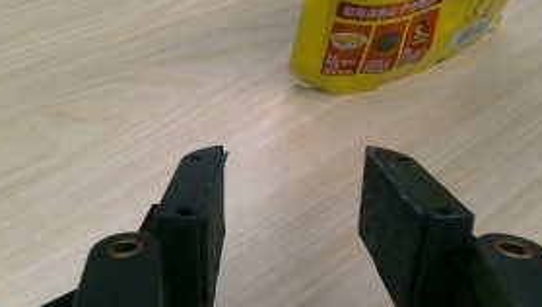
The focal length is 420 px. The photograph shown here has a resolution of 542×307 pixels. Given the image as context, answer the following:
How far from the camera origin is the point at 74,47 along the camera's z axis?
0.21 meters

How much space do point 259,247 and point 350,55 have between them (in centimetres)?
9.2

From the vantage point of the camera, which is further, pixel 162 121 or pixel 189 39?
pixel 189 39

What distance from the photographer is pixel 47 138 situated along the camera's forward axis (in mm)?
177

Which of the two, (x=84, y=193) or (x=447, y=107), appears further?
(x=447, y=107)

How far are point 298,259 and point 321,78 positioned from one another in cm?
8.6

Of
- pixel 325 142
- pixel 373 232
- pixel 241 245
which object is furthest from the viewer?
pixel 325 142

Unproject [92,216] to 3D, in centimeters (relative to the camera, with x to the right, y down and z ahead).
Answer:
(-6.7, 2.4, 15.7)

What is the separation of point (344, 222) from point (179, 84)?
102 mm

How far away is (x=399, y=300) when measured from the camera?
0.280 ft

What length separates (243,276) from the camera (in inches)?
5.77

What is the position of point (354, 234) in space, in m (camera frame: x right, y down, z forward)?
(0.032, 0.031, 0.161)

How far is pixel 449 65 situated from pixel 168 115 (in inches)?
5.87

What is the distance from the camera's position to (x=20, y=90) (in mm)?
194

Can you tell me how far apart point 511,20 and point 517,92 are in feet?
0.21

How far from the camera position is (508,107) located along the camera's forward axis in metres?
0.21

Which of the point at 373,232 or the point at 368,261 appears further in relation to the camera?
the point at 368,261

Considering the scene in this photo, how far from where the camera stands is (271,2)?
252 mm

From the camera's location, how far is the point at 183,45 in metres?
0.22

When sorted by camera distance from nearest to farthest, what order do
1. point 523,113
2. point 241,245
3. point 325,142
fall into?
point 241,245, point 325,142, point 523,113

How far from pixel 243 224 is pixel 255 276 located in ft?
0.07

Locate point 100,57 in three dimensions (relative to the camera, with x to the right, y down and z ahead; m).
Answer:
(-0.085, -0.047, 0.212)

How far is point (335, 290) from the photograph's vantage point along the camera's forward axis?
146 mm
